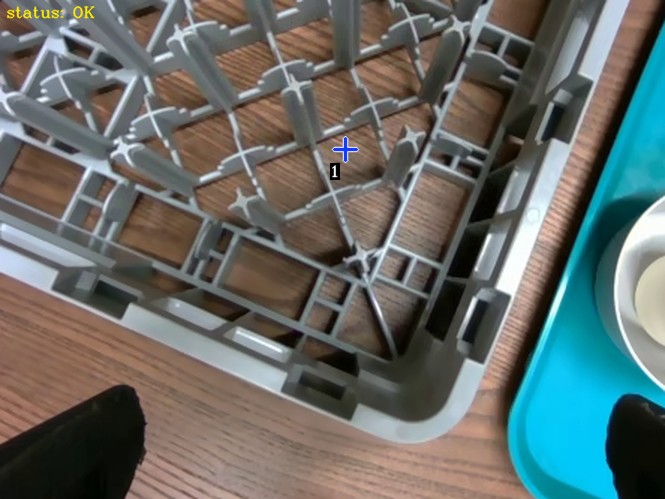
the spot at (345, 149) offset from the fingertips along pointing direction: 22 centimetres.
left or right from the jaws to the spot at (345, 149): Left.
